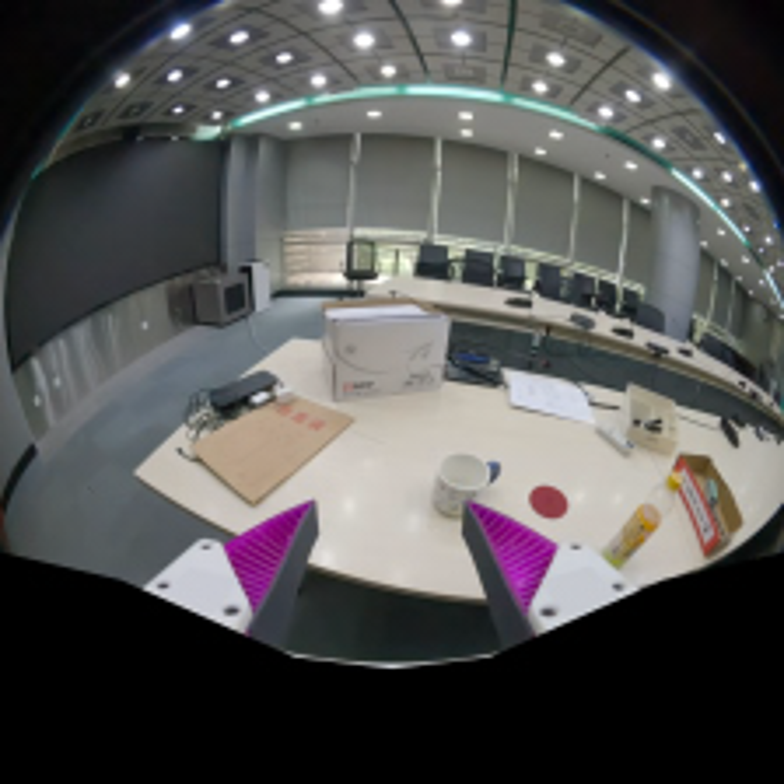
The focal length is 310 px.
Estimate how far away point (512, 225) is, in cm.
454.9
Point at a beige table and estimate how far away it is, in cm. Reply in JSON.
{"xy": [351, 449], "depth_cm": 65.7}
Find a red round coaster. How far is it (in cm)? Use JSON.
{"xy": [551, 502], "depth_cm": 53.0}
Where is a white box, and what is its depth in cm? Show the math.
Pixel: (386, 348)
Opposite edges: (328, 355), (446, 341)
Apparent size = sqrt((446 - 328)^2 + (355 - 341)^2) = 119 px
True size: about 32.0 cm
Depth = focal length * true size / apparent size = 310 * 32.0 / 119 = 83.4 cm
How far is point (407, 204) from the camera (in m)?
4.503
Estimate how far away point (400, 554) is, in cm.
43.8
